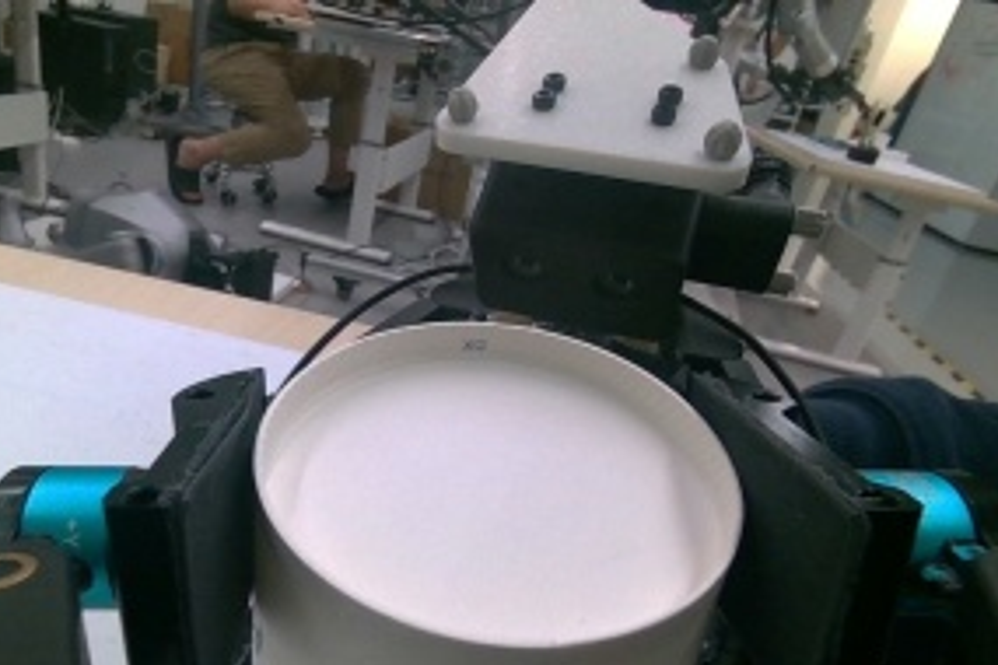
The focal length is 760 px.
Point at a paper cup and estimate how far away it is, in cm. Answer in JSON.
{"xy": [495, 481], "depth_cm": 8.6}
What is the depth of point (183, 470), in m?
0.077
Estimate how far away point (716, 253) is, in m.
0.147
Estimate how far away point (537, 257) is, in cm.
14.7
